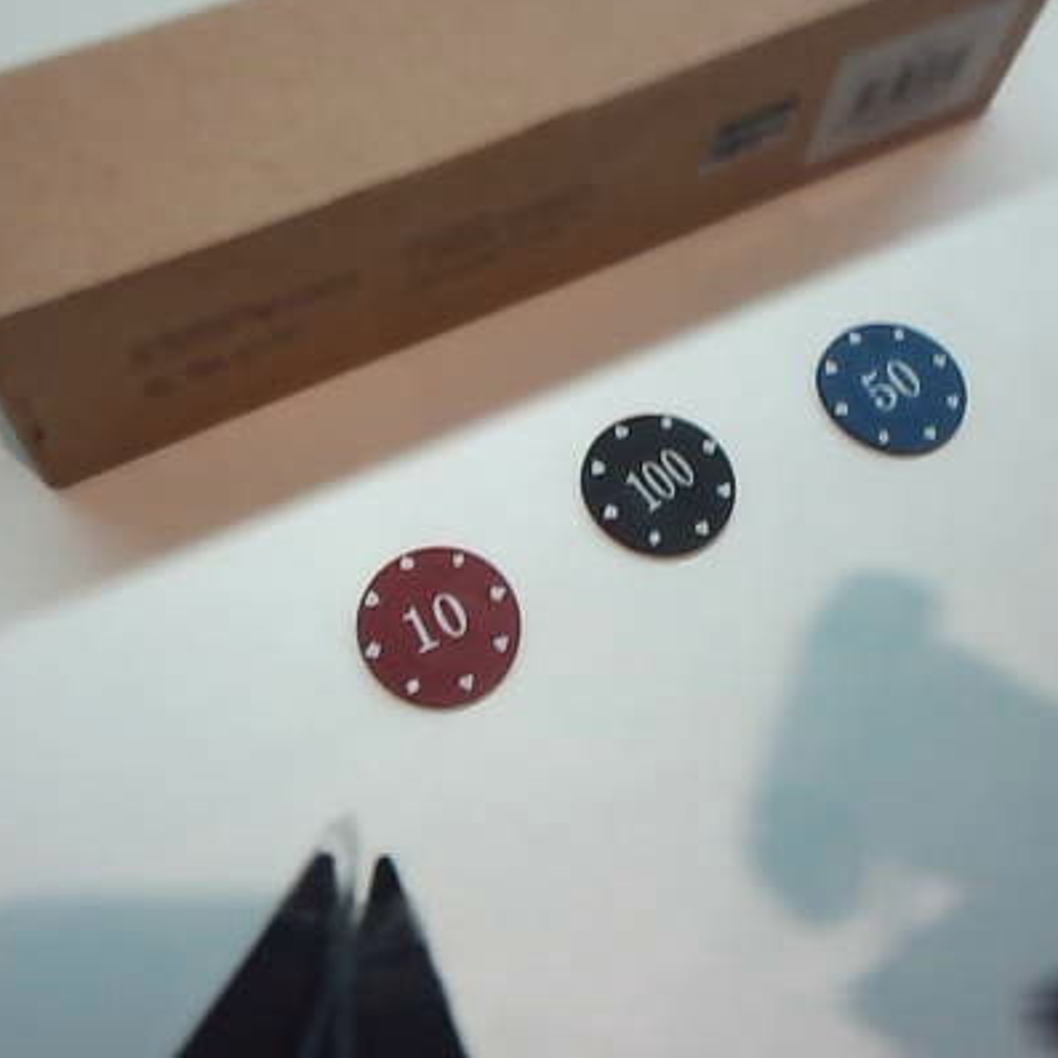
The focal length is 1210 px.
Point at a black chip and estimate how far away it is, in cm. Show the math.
Location: (659, 486)
Edges: (582, 486), (734, 486)
Apparent size = 734 - 582 = 152 px
True size ~ 3.8 cm
Depth = focal length * true size / apparent size = 1210 * 3.8 / 152 = 30.2 cm
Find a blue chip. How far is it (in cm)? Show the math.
Location: (888, 385)
Edges: (824, 354), (960, 422)
Apparent size = sqrt((960 - 824)**2 + (422 - 354)**2) = 152 px
True size ~ 3.8 cm
Depth = focal length * true size / apparent size = 1210 * 3.8 / 152 = 30.2 cm
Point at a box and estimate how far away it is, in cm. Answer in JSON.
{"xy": [190, 217], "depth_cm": 25.2}
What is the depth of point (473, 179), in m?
0.274
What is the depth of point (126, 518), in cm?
29.2
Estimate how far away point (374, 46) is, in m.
0.277
